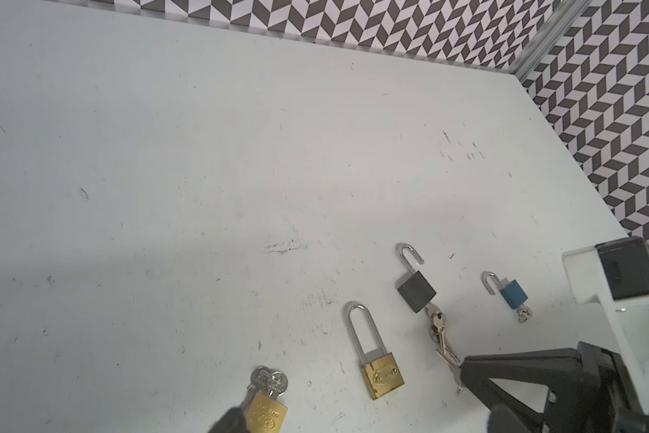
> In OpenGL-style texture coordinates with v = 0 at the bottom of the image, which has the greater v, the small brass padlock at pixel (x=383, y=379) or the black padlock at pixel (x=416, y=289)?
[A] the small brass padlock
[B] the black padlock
B
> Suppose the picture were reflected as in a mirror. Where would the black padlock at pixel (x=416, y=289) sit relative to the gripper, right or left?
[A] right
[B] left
B
